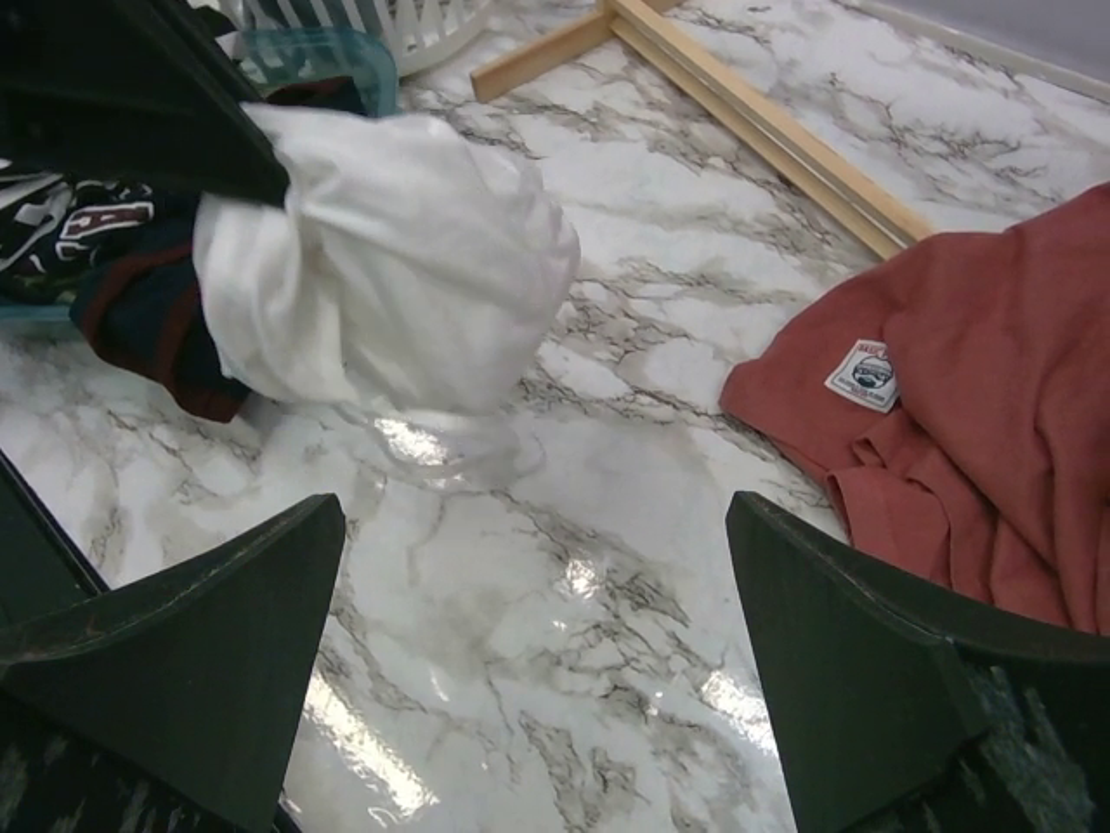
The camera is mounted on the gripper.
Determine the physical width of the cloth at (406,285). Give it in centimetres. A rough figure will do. About 14 centimetres, judging by the image.
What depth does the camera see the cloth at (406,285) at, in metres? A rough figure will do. Roughly 0.23 metres.
